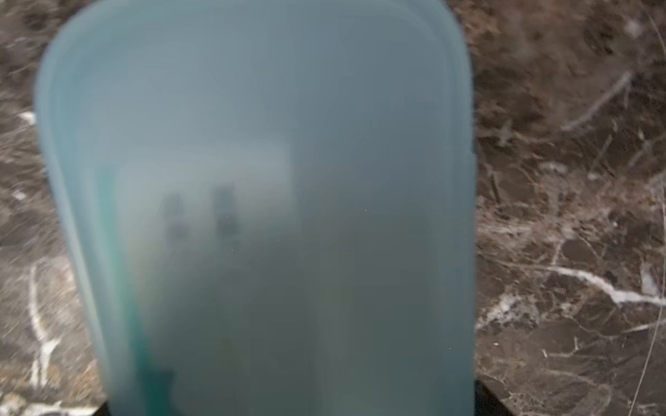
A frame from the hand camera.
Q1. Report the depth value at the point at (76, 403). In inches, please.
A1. 8.3 in, roughly.

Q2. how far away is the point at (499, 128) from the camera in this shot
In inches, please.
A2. It's roughly 7.8 in from the lens.

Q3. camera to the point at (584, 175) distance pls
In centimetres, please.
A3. 20.8 cm from the camera.

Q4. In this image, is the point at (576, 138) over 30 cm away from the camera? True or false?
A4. False

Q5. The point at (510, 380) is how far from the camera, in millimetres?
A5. It's about 230 mm away.

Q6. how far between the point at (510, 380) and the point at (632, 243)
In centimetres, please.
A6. Estimated: 9.7 cm.

